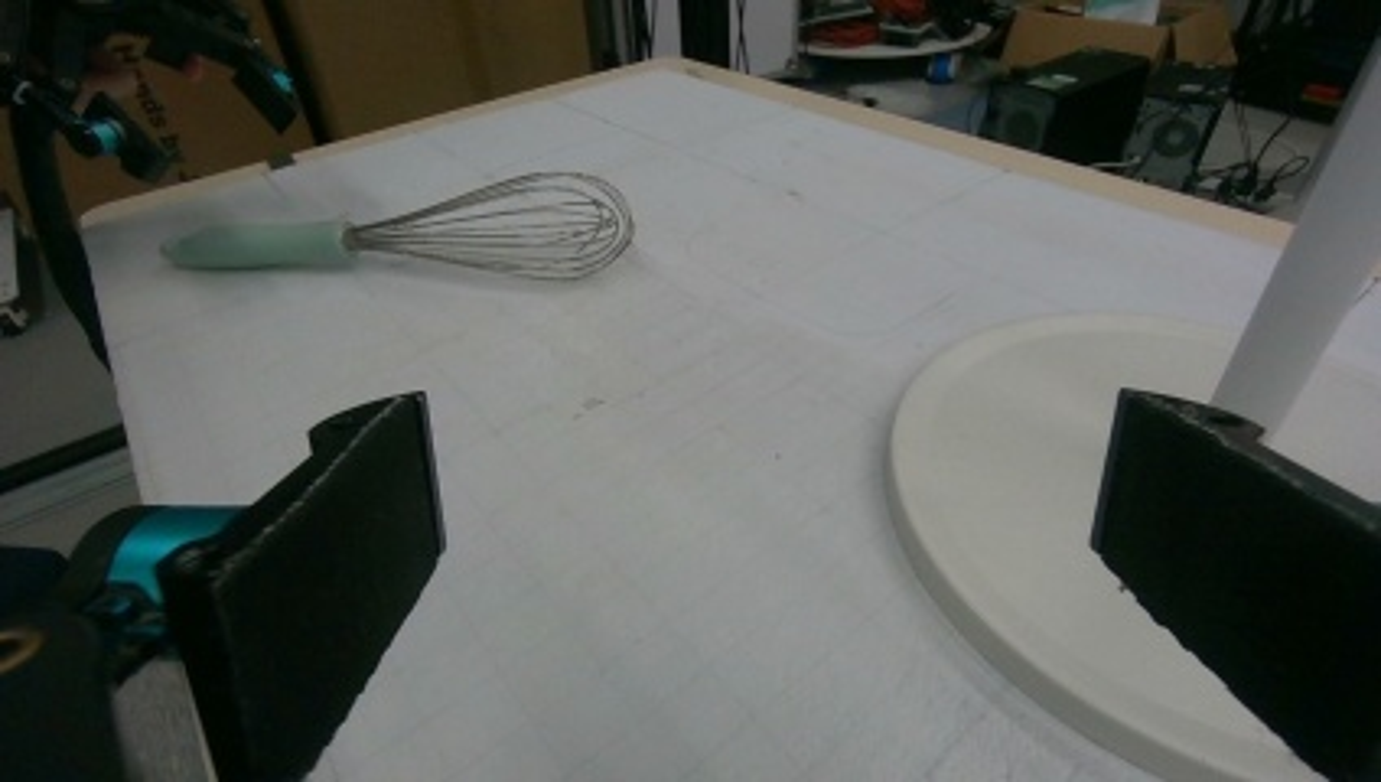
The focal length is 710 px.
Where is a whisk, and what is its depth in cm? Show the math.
Position in the image: (490, 229)
Edges: (210, 226), (633, 226)
Size in the image = 633 - 210 = 423 px
Real size ~ 25.1 cm
Depth = focal length * real size / size in the image = 710 * 25.1 / 423 = 42.1 cm
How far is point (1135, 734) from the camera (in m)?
0.17
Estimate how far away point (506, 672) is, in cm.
20.5
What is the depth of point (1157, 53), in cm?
203.7
